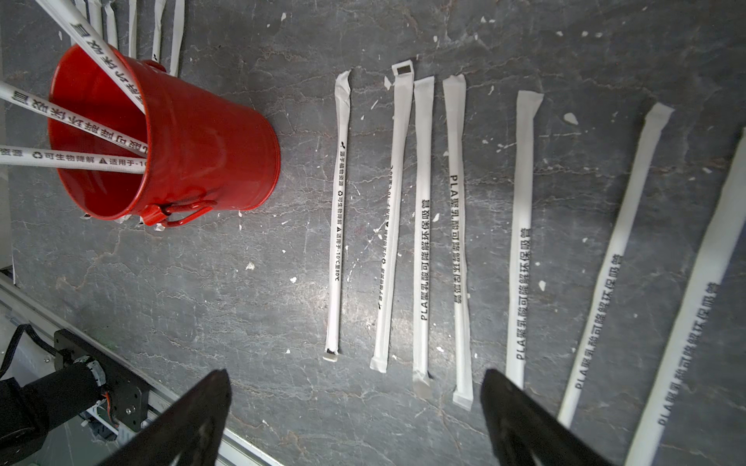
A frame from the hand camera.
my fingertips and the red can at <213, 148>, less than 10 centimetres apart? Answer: No.
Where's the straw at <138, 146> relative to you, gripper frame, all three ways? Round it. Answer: Left 15 centimetres, up 6 centimetres and forward 11 centimetres.
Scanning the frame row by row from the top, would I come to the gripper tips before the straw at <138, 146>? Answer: No.
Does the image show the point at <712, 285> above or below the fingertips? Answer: Above.
